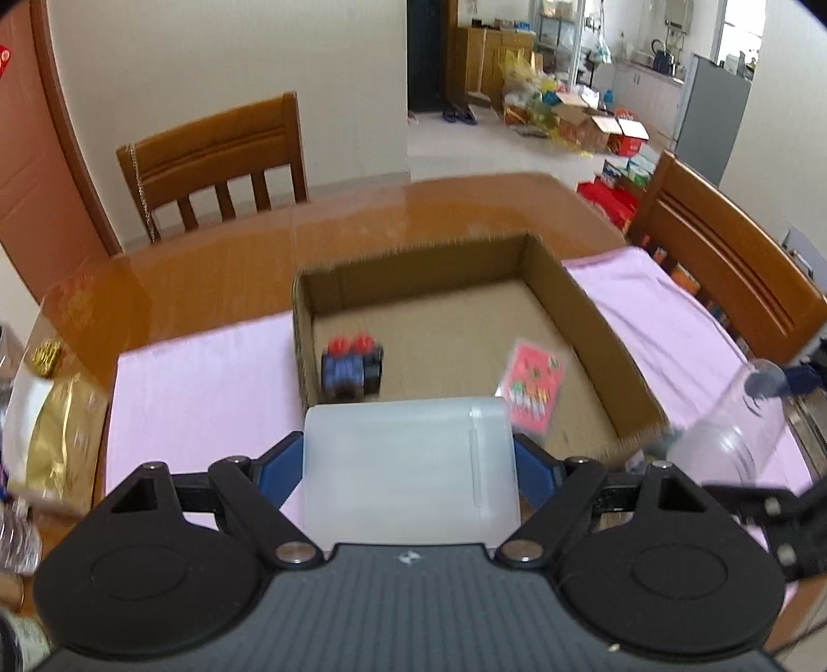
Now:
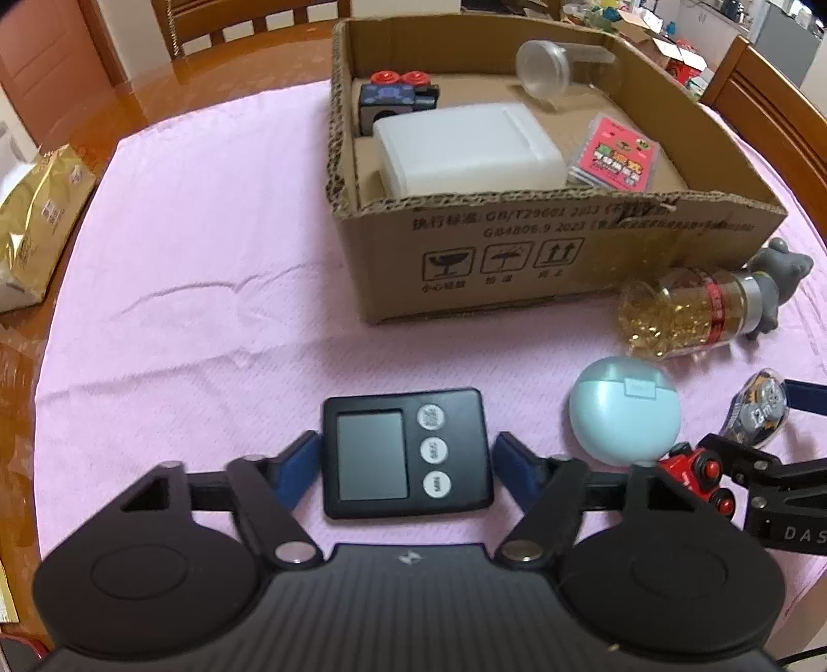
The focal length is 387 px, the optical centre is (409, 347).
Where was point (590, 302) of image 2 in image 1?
hidden
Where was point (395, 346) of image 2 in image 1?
hidden
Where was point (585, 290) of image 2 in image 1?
hidden
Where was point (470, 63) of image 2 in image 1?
[410, 289]
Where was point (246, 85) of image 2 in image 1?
[222, 304]
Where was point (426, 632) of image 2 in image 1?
on the gripper
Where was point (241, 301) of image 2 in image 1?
hidden
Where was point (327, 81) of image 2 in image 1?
[290, 315]
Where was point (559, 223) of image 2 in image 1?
hidden
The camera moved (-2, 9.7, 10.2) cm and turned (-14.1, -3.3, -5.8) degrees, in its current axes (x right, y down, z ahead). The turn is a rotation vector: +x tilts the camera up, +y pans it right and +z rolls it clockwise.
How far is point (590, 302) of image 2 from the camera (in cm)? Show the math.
Same point in image 1: hidden, so can't triangulate
Depth: about 19.1 cm
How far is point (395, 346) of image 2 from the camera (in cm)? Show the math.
Same point in image 1: hidden, so can't triangulate
Depth: about 18.0 cm
